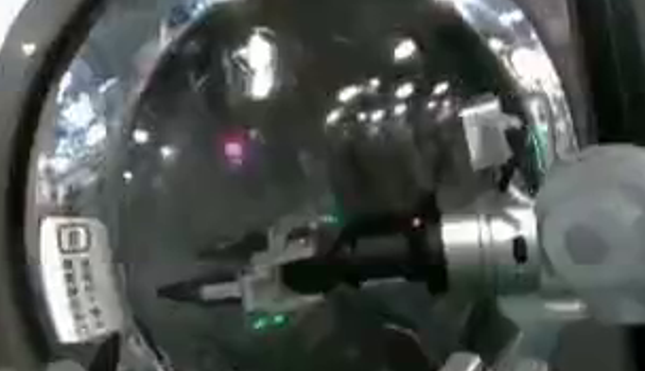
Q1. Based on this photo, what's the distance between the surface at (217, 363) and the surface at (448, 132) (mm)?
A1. 316 mm

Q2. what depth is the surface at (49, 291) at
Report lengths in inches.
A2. 22.7 in

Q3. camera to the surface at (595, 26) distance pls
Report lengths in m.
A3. 0.841 m

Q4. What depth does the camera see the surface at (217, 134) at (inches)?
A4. 25.4 in

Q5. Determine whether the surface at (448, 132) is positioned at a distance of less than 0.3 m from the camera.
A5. nope

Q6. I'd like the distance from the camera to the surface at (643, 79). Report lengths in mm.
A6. 835 mm

